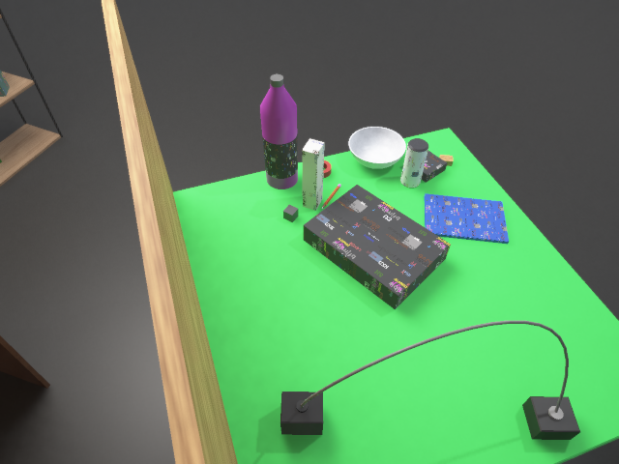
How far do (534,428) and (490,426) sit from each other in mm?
74

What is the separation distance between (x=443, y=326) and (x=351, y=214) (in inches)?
13.18

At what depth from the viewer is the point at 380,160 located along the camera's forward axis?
1358 mm

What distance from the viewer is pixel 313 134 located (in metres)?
2.467

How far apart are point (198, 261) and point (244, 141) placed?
4.615 feet

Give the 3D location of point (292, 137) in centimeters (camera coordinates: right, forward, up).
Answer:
(-4.2, 117.2, 23.2)

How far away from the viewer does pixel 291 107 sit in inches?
43.97

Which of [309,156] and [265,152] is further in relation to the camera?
[265,152]

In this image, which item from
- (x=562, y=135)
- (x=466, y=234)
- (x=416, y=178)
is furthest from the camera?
(x=562, y=135)

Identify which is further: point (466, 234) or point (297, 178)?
point (297, 178)

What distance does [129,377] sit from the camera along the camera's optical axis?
1.614 meters

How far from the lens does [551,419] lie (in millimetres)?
847

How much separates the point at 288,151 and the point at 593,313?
31.03 inches

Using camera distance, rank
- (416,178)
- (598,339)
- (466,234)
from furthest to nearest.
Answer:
(416,178), (466,234), (598,339)

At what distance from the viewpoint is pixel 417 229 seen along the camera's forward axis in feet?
3.677

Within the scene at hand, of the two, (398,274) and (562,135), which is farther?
(562,135)

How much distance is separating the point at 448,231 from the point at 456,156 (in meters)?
0.307

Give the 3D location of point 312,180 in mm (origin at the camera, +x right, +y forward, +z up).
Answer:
(8, 1158, 126)

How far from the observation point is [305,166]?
3.724 feet

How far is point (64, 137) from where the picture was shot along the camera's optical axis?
8.017 ft

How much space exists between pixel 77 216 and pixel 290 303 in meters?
1.443

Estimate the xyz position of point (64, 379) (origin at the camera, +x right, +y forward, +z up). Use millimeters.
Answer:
(-829, 1609, -499)

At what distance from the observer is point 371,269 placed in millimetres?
1046
